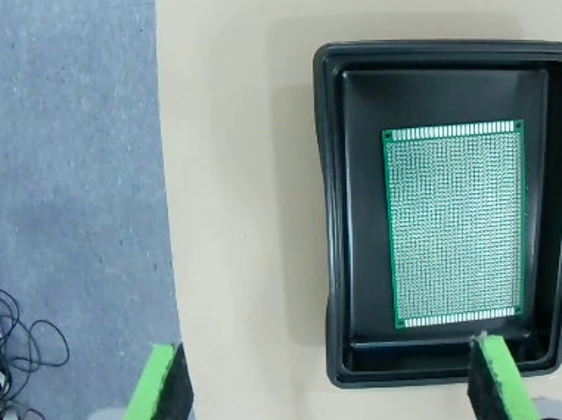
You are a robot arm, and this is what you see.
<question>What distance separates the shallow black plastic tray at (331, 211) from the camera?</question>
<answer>Approx. 26.3 cm.</answer>
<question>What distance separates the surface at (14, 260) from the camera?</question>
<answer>Approx. 132.1 cm.</answer>
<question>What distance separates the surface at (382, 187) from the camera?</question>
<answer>Approx. 28.9 cm.</answer>
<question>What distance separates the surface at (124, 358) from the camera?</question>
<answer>Approx. 135.9 cm.</answer>
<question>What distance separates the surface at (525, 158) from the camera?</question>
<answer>Approx. 27.4 cm.</answer>
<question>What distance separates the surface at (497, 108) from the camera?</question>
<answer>Approx. 26.8 cm.</answer>
